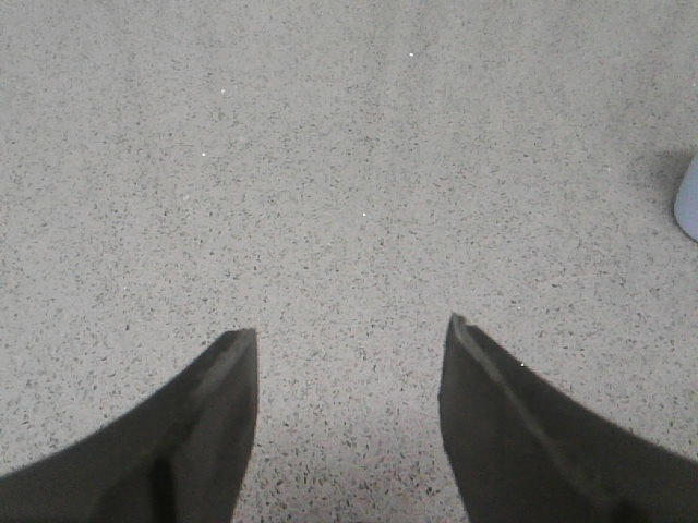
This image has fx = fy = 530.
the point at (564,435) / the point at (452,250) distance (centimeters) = 29.8
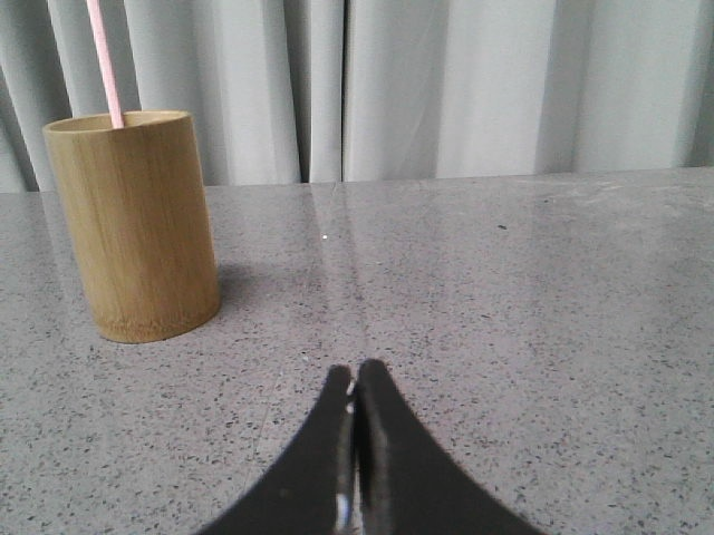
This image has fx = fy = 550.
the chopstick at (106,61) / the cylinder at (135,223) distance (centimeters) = 11.8
